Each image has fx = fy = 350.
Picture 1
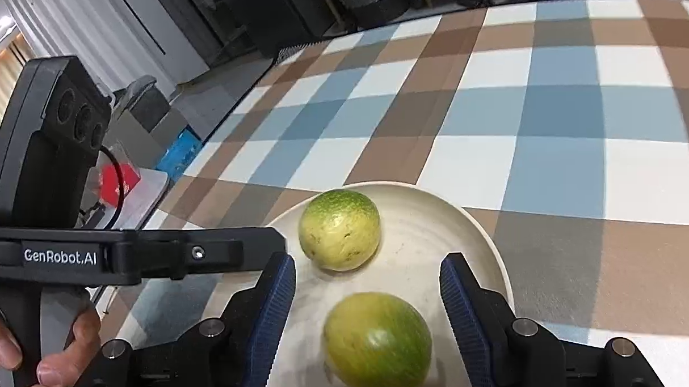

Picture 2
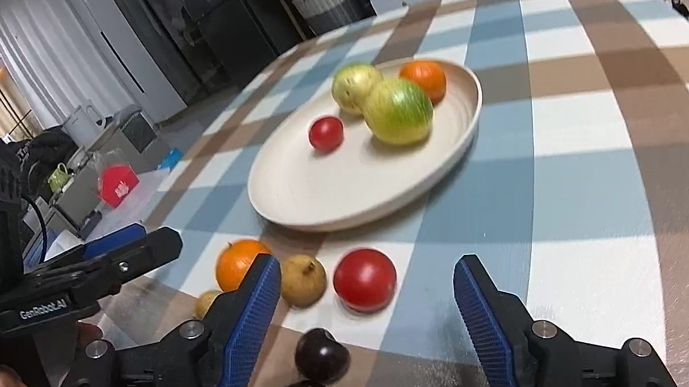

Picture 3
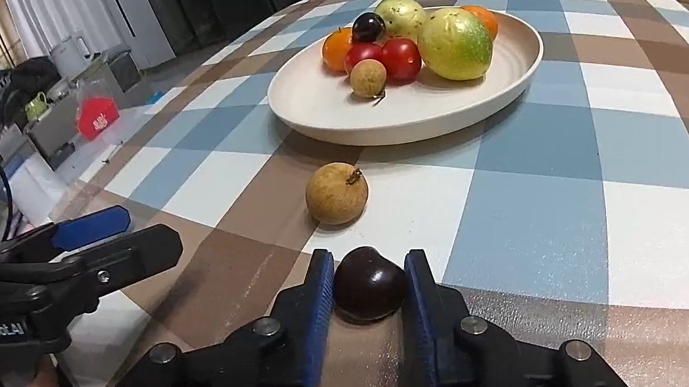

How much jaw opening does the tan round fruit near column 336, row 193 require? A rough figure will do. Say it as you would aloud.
three centimetres
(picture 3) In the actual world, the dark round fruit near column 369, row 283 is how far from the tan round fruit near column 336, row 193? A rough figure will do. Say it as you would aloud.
five centimetres
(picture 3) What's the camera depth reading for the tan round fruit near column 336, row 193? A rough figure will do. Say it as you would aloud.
fifteen centimetres
